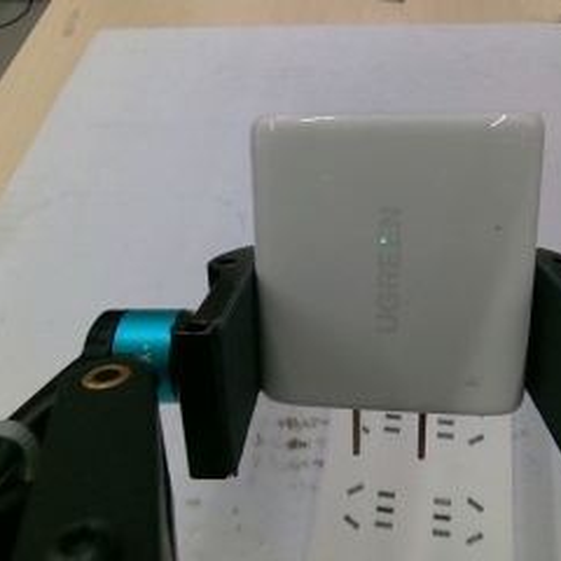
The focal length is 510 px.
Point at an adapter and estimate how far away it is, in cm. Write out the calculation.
Position in the image: (396, 195)
Edge pixels: (255, 264), (534, 264)
Apparent size = 534 - 255 = 279 px
Actual size ≈ 4.2 cm
Depth = focal length · actual size / apparent size = 510 · 4.2 / 279 = 7.7 cm
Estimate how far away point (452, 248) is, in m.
0.08
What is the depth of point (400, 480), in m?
0.23
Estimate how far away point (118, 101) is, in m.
0.42
